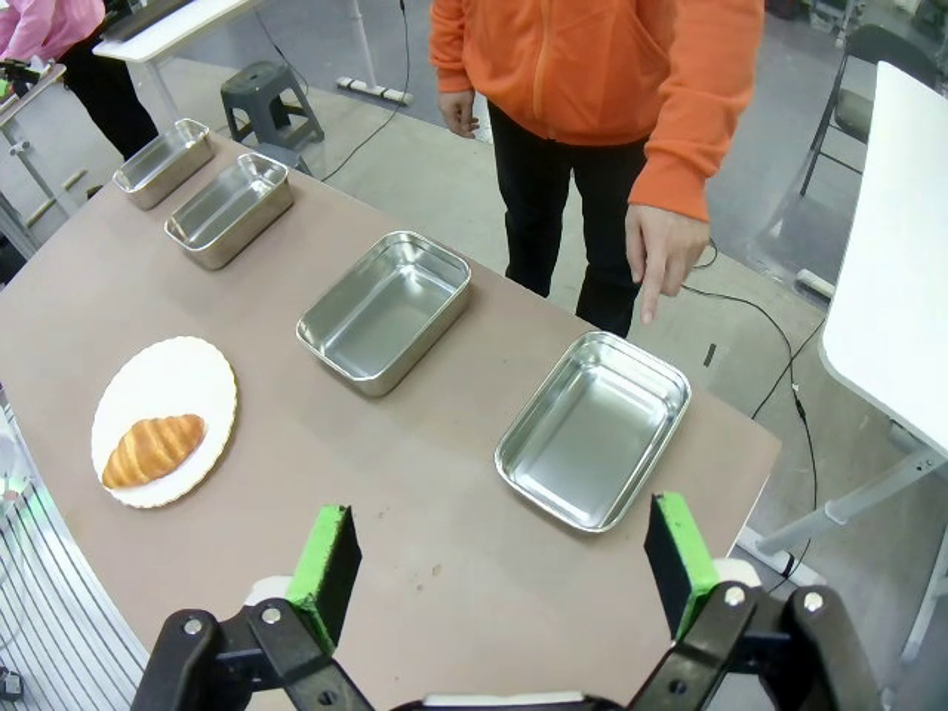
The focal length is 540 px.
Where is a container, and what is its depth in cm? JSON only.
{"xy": [393, 304], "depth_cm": 62.3}
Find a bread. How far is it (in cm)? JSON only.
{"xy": [153, 448], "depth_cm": 50.8}
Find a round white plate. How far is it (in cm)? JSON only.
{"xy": [179, 376], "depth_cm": 58.9}
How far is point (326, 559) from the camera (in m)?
0.114
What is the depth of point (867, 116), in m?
1.502
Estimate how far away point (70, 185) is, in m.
2.247
